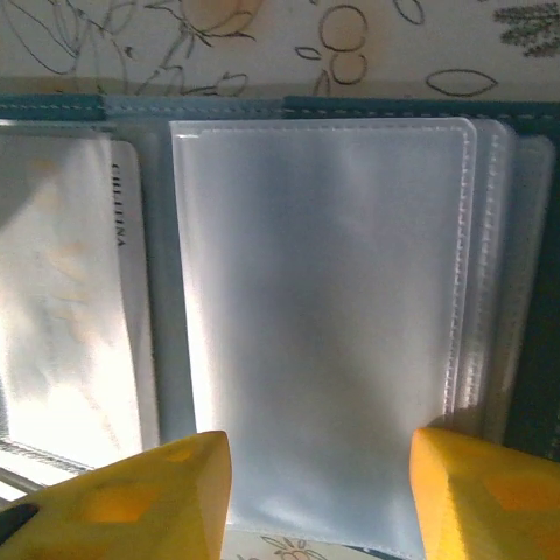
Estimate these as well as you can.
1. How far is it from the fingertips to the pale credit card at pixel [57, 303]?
76 millimetres
